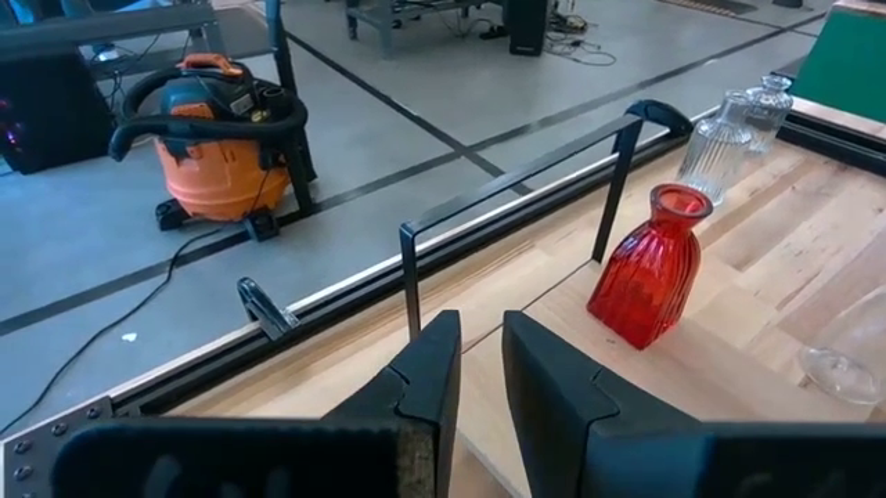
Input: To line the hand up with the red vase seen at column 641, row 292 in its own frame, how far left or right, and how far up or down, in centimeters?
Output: Right: 12.5 cm, then down: 7.6 cm.
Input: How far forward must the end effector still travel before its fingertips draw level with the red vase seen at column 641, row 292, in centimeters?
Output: Roughly 18.6 cm.
